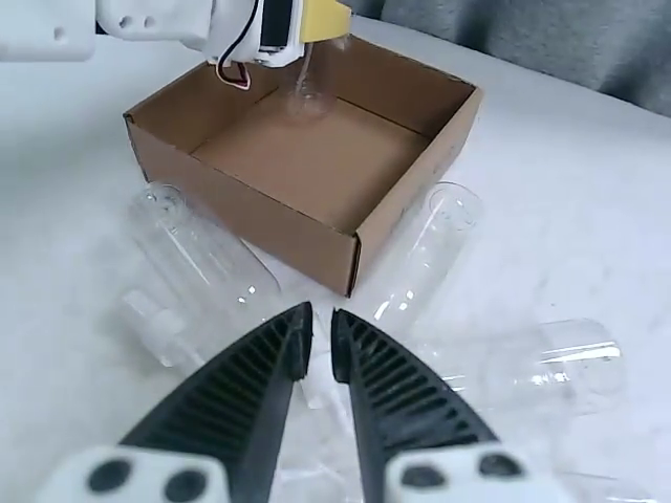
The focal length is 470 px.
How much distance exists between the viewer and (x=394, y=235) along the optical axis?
263 mm

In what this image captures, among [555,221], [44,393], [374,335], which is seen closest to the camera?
[374,335]

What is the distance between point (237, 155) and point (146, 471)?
0.878 feet

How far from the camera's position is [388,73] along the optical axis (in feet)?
1.064

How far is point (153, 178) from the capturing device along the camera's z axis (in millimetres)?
285

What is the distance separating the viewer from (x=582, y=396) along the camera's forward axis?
0.232 m

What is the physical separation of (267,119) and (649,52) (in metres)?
0.287

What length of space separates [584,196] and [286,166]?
0.665 feet

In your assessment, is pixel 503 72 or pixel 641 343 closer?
pixel 641 343

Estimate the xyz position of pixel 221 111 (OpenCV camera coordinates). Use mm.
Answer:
(-83, -95, 320)

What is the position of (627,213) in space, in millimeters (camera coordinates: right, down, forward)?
(187, -26, 315)

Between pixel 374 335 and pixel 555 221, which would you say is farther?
pixel 555 221

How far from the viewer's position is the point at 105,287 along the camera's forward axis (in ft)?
0.827

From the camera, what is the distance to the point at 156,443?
8.3cm

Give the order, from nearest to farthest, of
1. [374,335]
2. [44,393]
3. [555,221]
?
[374,335] < [44,393] < [555,221]

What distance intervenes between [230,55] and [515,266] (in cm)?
19.3

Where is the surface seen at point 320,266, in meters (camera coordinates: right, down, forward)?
(-0.013, 0.008, 0.248)

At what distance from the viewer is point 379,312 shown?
253 millimetres

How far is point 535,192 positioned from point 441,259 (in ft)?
0.311

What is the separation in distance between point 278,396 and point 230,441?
0.025 meters

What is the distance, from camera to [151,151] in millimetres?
264

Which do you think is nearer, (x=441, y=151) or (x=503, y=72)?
(x=441, y=151)

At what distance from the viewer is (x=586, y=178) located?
334 mm
